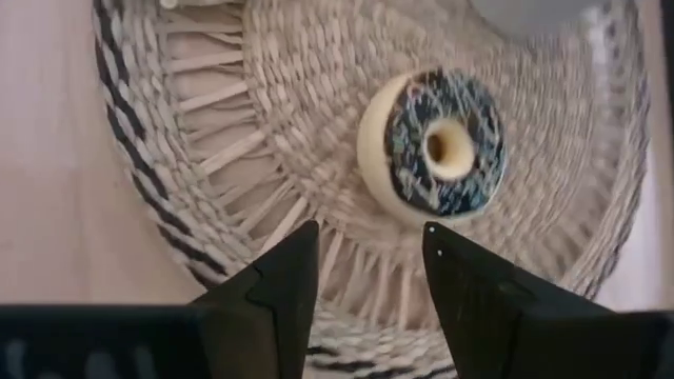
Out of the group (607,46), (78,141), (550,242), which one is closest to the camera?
(78,141)

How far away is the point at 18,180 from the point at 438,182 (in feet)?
0.585

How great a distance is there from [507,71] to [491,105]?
66 millimetres

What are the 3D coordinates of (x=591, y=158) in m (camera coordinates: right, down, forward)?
(0.190, -0.021, 0.250)

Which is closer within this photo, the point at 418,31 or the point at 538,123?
the point at 418,31

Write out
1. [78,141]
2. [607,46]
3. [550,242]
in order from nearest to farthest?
[78,141] < [550,242] < [607,46]

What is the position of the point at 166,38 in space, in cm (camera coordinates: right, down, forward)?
(-7.7, -6.7, 15.2)

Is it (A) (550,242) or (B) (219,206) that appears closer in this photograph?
(B) (219,206)

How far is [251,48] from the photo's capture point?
165mm

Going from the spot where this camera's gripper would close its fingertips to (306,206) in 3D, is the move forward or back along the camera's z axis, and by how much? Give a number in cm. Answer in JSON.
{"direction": "forward", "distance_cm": 6.1}

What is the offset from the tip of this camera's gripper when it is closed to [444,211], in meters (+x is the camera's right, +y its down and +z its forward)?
(0.042, -0.007, 0.054)

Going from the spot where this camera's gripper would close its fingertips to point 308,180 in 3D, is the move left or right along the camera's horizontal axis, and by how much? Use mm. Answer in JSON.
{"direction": "left", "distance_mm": 25}

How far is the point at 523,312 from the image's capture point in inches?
2.28

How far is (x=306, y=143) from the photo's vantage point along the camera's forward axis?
17.2 centimetres

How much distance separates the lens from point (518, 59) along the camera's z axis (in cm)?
22.7

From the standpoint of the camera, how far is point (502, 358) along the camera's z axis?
0.064 metres

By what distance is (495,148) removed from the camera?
17.6 centimetres

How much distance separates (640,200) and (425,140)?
23.6 centimetres

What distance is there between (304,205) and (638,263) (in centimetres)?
28.5

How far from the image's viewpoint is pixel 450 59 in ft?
0.677

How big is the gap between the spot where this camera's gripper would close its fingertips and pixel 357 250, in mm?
71

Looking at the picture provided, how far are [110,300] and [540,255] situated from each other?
25.0 centimetres

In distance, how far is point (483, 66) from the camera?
0.708ft

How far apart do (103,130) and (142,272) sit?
0.210 feet

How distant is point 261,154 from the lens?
164 millimetres

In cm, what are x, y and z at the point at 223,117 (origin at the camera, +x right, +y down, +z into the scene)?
(-5.3, -3.3, 15.9)

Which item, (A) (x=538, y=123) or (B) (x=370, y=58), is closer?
(B) (x=370, y=58)
